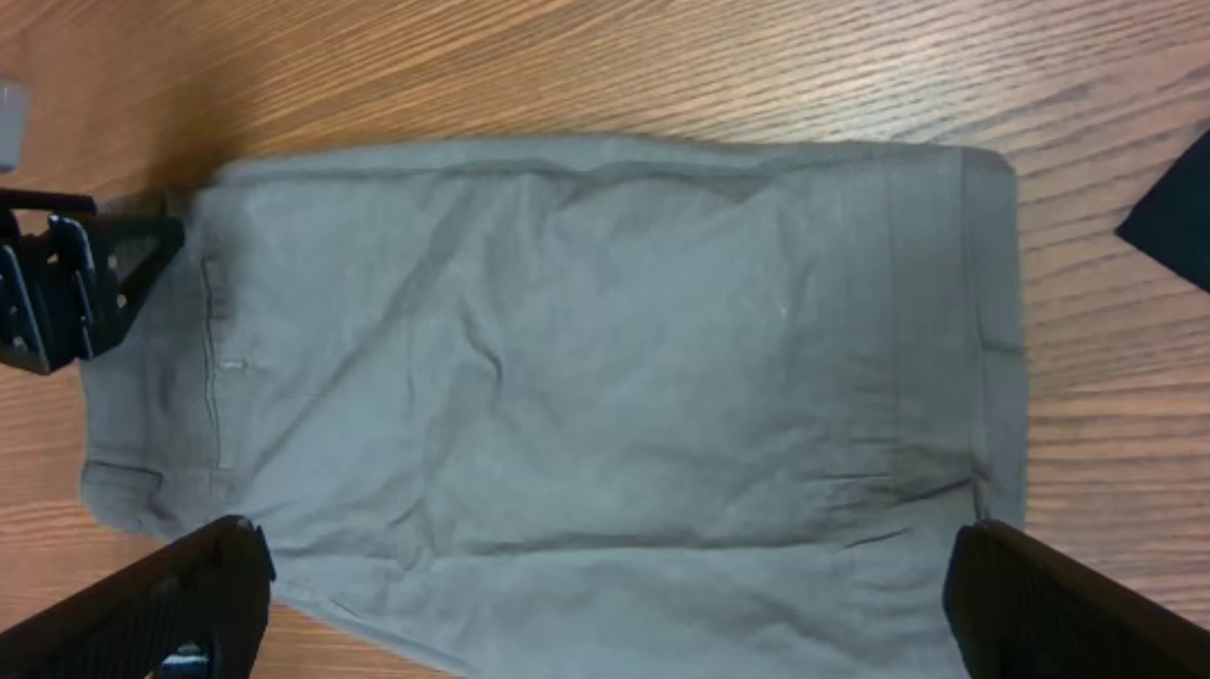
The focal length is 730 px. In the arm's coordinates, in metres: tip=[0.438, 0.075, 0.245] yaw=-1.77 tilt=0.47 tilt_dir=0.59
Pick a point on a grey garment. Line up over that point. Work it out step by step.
Grey garment: pixel (585, 383)
Spot straight below the gripper: (797, 313)
Offset right in the image ≈ -0.098 m
Offset up in the image ≈ -0.039 m
Image right, in the arm's axes = (cos(yaw), sin(yaw)) = (cos(-1.77), sin(-1.77)) = (-0.198, -0.980)
Image up, in the arm's axes = (-sin(yaw), cos(yaw)) = (0.980, -0.198)
Move = offset right × image right + offset up × image up = -0.098 × (-0.198, -0.980) + (-0.039) × (0.980, -0.198) = (-0.019, 0.104) m
Target = tip + move = (0.438, 0.075) + (-0.019, 0.104) = (0.419, 0.179) m
Distance to move = √((-0.019)² + 0.104²) = 0.106 m
Lined up already (within 0.02 m)? 0.106 ≥ 0.02, so no
